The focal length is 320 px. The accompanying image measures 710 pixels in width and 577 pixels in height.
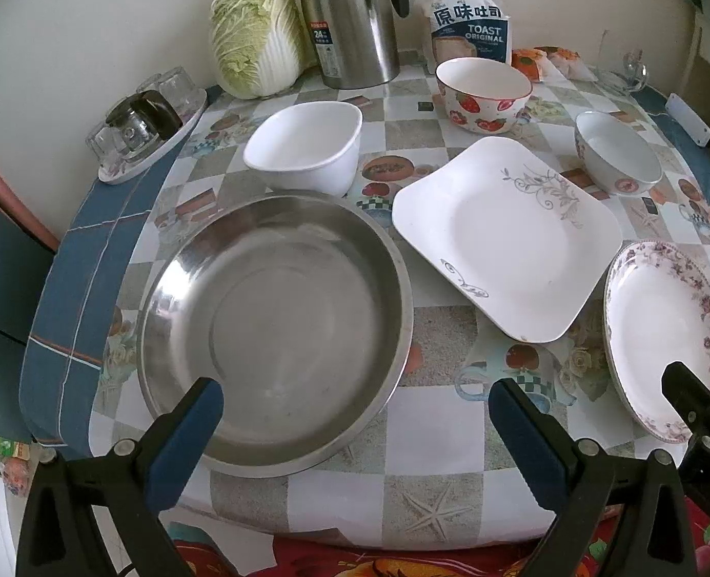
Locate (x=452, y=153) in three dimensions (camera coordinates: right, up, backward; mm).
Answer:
(105, 144, -304)

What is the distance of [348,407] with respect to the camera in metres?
0.20

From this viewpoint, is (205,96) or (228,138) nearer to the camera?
(228,138)

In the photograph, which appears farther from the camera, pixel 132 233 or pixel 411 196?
pixel 132 233

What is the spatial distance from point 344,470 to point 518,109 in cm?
37.2

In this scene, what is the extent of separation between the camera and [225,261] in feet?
0.95

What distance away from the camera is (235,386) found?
9.08 inches

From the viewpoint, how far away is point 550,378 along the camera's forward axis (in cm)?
18.9

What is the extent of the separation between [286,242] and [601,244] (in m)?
0.28

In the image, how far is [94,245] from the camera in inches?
14.31

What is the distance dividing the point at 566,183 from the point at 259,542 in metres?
0.40

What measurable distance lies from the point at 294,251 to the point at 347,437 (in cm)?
17.1

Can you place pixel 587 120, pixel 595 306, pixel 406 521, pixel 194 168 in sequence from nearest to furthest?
pixel 406 521 → pixel 595 306 → pixel 587 120 → pixel 194 168

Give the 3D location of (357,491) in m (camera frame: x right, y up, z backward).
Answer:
(0.001, -0.136, -0.180)

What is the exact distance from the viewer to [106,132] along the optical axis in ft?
1.26

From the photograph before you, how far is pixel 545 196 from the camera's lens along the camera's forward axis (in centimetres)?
25.0

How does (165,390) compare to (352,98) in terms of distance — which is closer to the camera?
(165,390)

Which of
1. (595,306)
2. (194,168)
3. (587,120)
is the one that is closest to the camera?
(595,306)

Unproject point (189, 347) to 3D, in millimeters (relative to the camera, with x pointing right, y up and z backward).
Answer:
(-150, -53, -253)

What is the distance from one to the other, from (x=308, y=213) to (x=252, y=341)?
12.1cm

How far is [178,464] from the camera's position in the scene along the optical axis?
6.8 cm

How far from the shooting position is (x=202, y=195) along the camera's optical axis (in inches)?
13.60

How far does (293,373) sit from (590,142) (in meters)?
0.38
